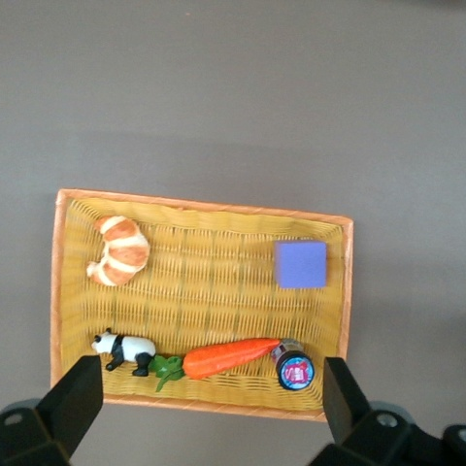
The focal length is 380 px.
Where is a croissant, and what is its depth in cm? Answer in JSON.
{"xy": [126, 247], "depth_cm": 50.7}
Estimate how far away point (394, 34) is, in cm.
55.8
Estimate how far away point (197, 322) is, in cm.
56.2
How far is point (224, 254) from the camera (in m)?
0.560
